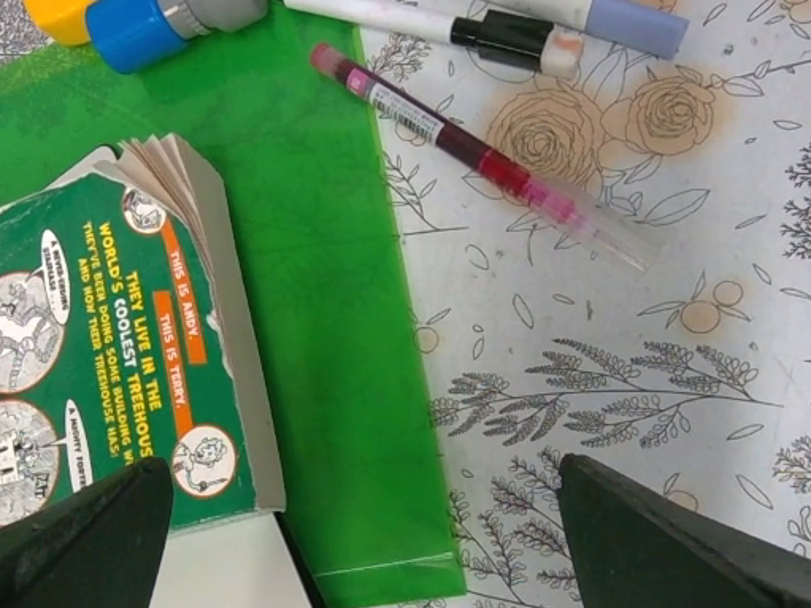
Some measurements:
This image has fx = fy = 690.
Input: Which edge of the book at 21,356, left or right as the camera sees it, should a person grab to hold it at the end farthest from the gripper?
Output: left
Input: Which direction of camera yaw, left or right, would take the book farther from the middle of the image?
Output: right
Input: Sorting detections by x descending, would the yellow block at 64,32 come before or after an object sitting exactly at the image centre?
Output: after
